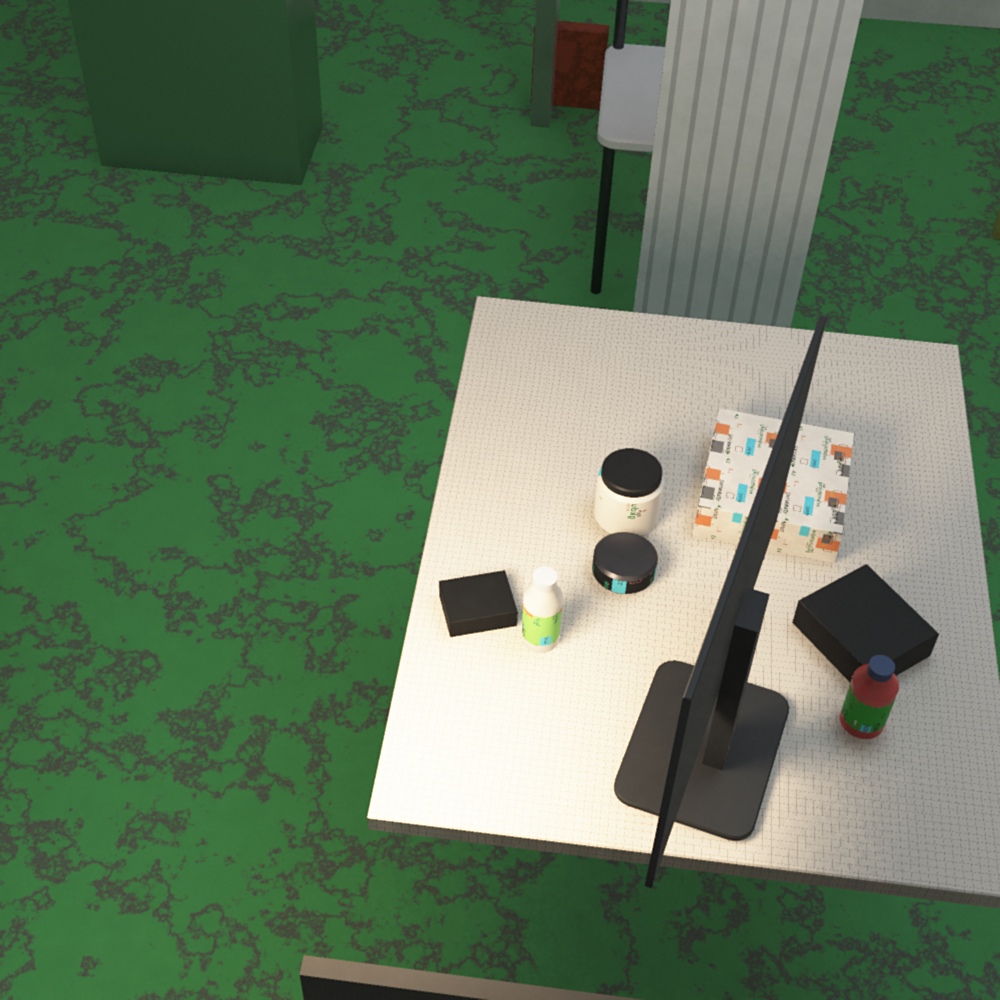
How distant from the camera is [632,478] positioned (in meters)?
1.971

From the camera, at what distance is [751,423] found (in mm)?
2095

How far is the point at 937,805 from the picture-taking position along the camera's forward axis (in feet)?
5.765

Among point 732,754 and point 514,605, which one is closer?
point 732,754

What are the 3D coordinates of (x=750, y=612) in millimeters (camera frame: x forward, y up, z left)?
(1588, -120, -266)

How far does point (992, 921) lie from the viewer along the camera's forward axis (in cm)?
262.4

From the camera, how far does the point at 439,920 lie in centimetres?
259.8

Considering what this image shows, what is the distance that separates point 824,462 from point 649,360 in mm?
349

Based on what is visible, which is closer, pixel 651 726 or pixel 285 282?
pixel 651 726

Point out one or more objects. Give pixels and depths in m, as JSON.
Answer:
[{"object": "box", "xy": [805, 491], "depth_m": 2.010}]

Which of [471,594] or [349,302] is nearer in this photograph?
[471,594]

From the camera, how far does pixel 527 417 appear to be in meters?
2.177

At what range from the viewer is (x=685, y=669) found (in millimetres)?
1868

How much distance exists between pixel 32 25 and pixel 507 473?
314.5 centimetres

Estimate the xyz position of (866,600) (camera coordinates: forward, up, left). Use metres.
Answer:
(1.901, -0.128, -0.466)

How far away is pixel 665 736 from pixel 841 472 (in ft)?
1.573

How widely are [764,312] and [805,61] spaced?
60.7 cm

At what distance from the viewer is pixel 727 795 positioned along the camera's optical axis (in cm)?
174.7
